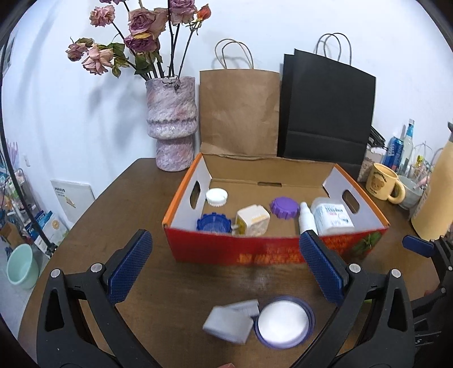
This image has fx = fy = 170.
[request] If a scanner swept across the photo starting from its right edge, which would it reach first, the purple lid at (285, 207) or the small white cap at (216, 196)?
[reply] The purple lid
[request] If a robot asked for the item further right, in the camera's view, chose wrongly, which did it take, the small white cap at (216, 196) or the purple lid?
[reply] The small white cap
